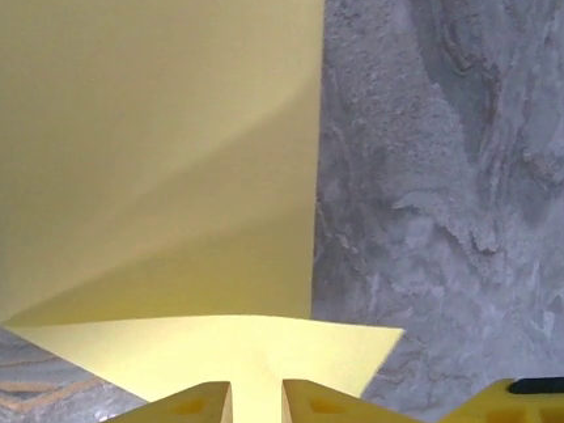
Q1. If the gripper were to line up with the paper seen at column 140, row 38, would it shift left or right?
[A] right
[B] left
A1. B

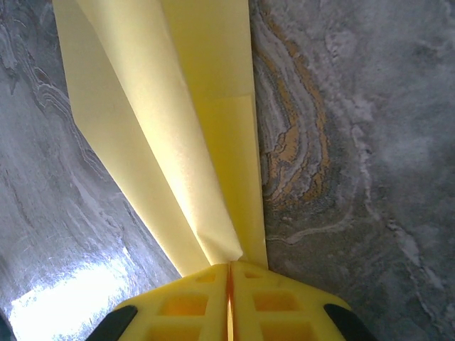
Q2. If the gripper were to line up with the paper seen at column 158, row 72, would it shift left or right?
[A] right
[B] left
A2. B

